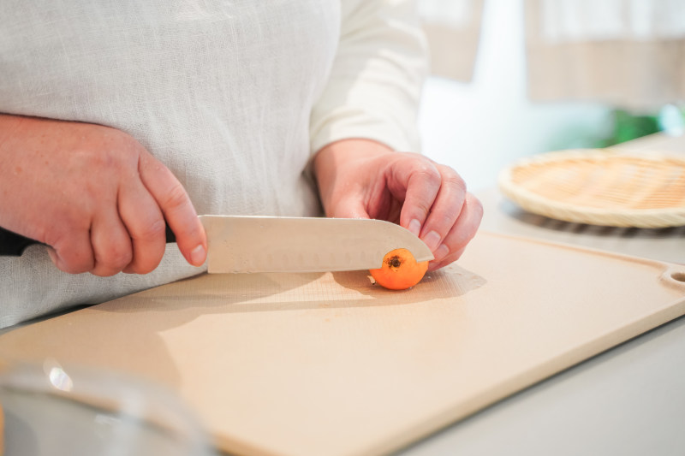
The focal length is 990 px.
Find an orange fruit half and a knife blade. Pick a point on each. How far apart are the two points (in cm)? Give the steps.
Orange fruit half: at (399, 270), depth ≈ 73.2 cm
Knife blade: at (304, 243), depth ≈ 72.2 cm
Difference in the image plane ≈ 7.3 cm
Depth difference = 73.2 − 72.2 = 1.0 cm
Straight-line distance = √(difference in the image plane² + depth difference²) = √(7.3² + 1.0²) = 7.4 cm
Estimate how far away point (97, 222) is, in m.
0.65
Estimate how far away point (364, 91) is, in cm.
90.2
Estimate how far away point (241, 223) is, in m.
0.70
